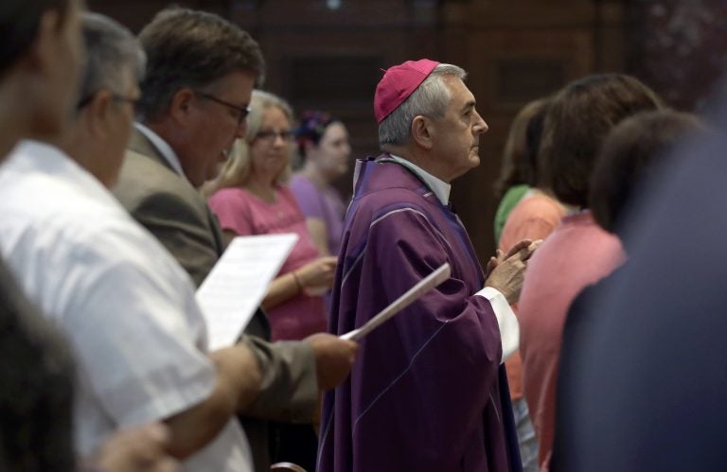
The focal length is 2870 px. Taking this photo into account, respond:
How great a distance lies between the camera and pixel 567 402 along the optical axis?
4.22 meters

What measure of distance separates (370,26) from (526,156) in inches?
281

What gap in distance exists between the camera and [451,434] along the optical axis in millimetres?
6043

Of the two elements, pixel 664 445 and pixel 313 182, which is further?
pixel 313 182

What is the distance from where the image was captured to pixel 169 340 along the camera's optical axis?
330cm

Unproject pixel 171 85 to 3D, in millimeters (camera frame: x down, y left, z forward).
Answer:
(-261, 332, 4969)

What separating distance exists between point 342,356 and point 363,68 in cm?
1214

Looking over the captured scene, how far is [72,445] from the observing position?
2.77 meters

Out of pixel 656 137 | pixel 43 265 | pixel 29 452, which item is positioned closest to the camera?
pixel 29 452

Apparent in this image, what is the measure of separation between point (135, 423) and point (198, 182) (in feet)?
5.96

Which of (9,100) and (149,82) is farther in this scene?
(149,82)

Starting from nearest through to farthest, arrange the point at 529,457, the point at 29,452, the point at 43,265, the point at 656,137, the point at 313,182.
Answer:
the point at 29,452 < the point at 43,265 < the point at 656,137 < the point at 529,457 < the point at 313,182

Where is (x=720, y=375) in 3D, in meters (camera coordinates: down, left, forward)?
(0.16, -0.40, 3.22)

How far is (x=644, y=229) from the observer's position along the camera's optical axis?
3512 mm

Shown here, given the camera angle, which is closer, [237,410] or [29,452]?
[29,452]

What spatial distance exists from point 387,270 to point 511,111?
10185 millimetres

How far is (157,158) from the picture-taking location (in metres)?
4.84

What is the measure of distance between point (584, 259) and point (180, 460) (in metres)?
2.34

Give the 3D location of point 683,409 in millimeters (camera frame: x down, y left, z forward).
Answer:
(197, -364, 3258)

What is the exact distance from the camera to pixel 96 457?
2.96 m

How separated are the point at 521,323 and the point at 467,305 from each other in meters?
0.13

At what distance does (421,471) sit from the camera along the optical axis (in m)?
6.08

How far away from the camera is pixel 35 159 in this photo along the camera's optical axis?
3473mm
